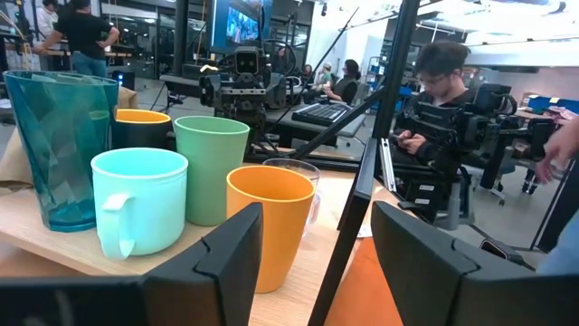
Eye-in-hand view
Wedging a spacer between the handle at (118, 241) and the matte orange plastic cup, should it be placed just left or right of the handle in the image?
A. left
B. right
B. right
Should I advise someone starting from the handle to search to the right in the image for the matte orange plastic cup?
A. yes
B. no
A. yes
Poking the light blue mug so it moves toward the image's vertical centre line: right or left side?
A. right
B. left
B. left
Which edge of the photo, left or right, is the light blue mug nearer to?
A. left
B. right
A. left
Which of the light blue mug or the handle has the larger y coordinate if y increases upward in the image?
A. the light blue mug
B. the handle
A. the light blue mug
